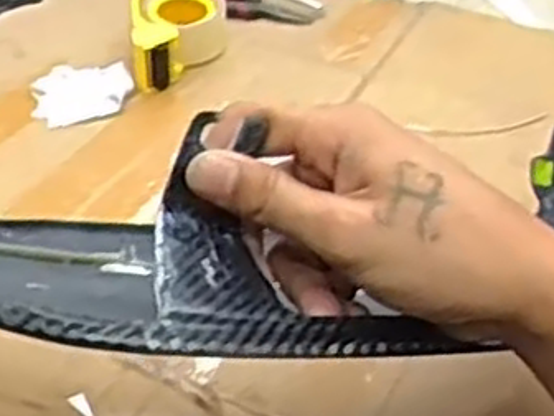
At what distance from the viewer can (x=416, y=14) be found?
118.8 centimetres

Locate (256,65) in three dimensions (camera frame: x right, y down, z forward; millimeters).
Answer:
(-21, -152, 1137)

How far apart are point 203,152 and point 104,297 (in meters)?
0.10

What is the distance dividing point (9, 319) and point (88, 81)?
81.4 cm

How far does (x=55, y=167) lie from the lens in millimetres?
1013

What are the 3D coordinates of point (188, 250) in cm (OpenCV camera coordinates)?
(-3.1, 1.5, 38.0)

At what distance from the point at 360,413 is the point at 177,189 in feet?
1.52

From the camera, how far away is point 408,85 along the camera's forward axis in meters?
1.10

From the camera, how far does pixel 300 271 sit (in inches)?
16.11

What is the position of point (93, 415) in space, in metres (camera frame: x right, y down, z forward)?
(-0.131, 0.149, 0.794)

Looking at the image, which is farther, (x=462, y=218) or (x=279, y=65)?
(x=279, y=65)

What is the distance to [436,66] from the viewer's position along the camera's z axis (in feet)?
3.58

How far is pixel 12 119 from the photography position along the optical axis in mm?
1066

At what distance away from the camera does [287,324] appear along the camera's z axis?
1.226ft

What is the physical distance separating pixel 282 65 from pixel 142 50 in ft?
0.50

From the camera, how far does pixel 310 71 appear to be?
113.1 centimetres

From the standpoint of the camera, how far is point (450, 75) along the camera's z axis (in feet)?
3.57

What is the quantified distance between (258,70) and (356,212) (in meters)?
0.79

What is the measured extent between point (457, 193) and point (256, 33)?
2.778ft
